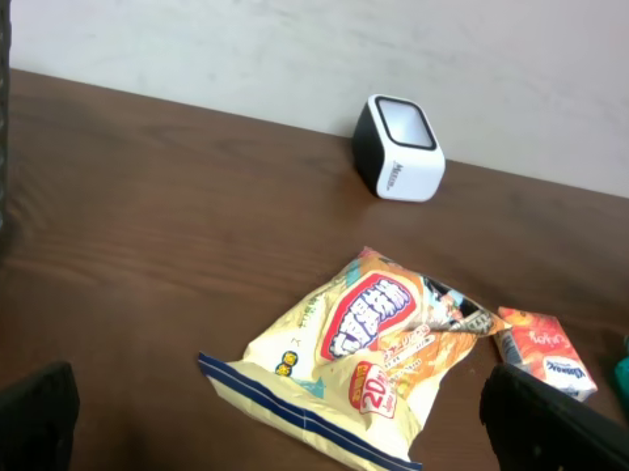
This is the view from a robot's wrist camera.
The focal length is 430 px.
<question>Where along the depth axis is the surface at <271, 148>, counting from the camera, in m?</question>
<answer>The depth of the surface at <271, 148> is 0.539 meters.</answer>
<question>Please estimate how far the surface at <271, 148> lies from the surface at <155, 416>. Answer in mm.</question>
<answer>The direct distance between the surface at <271, 148> and the surface at <155, 416> works out to 374 millimeters.</answer>
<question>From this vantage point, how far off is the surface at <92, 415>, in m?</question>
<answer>The surface at <92, 415> has a depth from the camera of 0.224 meters.</answer>
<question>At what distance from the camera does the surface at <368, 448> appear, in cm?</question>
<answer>From the viewpoint of this photo, the surface at <368, 448> is 20.4 centimeters away.</answer>
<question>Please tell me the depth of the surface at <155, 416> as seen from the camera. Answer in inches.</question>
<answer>Relative to the camera, the surface at <155, 416> sits at a depth of 9.3 inches.</answer>
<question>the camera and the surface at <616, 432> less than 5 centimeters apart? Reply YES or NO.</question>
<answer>NO</answer>
